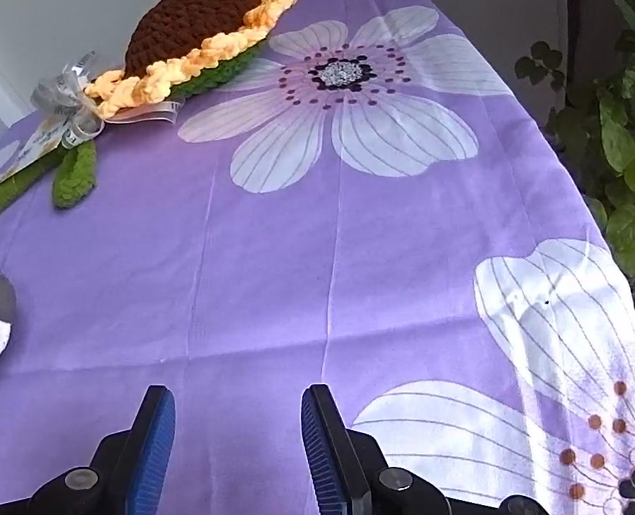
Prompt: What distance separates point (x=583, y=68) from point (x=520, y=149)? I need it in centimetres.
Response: About 77.1 centimetres.

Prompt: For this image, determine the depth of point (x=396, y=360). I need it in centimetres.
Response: Somewhere near 17.1 centimetres.

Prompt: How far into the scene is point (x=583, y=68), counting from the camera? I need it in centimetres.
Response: 73.7 centimetres.

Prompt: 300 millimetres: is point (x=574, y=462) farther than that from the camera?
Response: no

